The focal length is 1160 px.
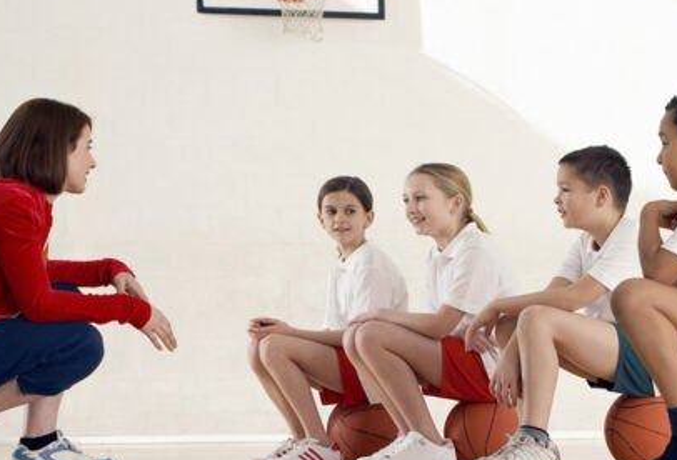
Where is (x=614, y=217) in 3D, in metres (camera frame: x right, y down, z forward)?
(0.76, -0.03, 3.22)

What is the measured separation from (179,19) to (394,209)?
1.46m

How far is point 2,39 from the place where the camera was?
565 cm

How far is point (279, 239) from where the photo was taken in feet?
19.2

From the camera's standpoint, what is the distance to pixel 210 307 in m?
5.76

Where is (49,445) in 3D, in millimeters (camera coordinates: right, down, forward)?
(-744, 555, 2976)

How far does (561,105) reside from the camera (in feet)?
20.4

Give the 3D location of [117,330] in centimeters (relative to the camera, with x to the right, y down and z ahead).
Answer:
(-108, 49, 565)

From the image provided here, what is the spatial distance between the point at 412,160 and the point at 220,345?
4.50ft

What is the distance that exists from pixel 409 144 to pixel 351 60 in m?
0.53

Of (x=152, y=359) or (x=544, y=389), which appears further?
(x=152, y=359)

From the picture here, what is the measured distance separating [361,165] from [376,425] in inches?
105

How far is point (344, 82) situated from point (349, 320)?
261 cm

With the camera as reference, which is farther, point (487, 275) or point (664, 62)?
point (664, 62)

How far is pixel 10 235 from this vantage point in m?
2.72

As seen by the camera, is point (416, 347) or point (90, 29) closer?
point (416, 347)

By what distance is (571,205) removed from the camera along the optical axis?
10.6ft

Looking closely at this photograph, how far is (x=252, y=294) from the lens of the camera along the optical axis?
5794 mm

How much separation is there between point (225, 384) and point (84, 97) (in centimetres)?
158

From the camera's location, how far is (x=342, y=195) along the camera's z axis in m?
3.75

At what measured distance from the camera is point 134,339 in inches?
223
